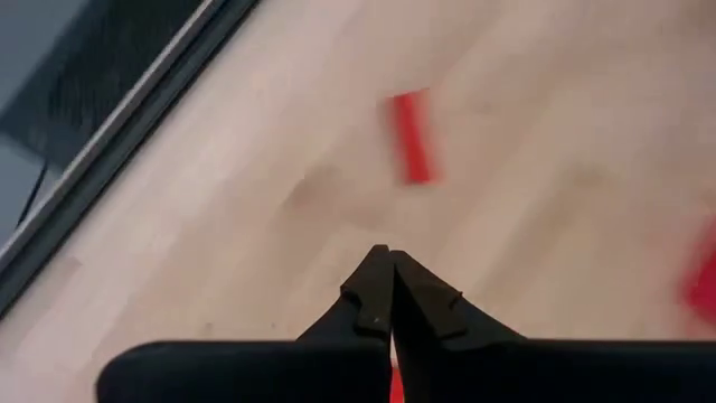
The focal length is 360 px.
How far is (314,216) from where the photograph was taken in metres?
0.300

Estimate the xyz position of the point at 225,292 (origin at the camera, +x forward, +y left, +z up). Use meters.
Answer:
(0.294, 0.110, -0.071)

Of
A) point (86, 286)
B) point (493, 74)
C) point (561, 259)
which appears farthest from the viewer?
point (561, 259)

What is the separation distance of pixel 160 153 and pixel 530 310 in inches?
13.88

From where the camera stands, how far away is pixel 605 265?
355 mm

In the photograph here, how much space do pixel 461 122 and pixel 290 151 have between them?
14.9 centimetres

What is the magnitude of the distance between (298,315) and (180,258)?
0.105 metres

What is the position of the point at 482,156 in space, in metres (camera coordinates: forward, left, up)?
(0.320, -0.108, 0.044)

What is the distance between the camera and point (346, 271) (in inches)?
12.19

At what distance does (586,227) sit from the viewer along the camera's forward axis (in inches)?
13.67

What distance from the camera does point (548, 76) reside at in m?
0.324

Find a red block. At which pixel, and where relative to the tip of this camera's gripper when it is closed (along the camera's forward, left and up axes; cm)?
(412, 137), offset (19.8, -3.3, 7.7)

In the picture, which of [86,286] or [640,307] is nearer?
[86,286]

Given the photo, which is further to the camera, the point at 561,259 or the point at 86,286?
the point at 561,259

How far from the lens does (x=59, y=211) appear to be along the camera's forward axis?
0.253 meters

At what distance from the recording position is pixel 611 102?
0.337 metres

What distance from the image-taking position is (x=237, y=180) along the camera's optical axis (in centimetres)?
28.6

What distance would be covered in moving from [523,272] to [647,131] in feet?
0.604
